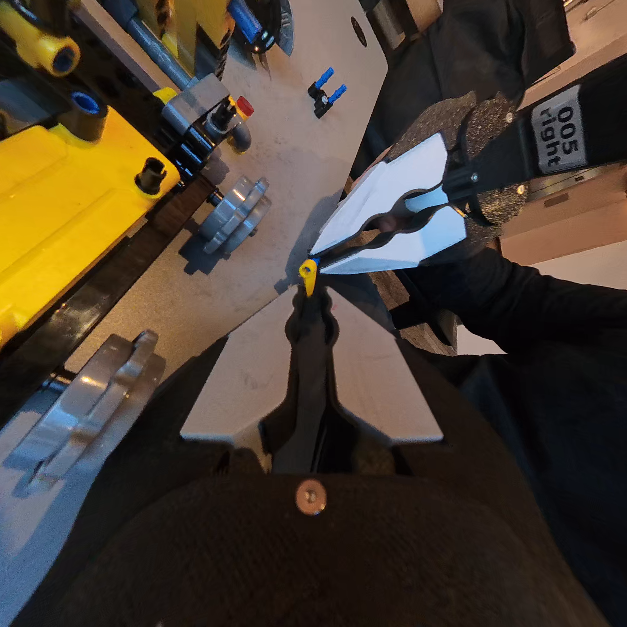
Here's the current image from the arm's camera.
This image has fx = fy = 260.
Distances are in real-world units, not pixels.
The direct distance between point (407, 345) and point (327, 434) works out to 20.3 cm.
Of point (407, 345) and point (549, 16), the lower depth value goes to point (407, 345).
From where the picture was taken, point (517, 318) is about 37.1 cm away.
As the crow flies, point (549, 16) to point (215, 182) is 137.4 cm.
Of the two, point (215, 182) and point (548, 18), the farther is point (548, 18).
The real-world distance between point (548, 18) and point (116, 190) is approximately 143.2 cm.
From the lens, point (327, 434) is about 26.3 cm away.
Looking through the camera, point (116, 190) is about 6.5 cm away.
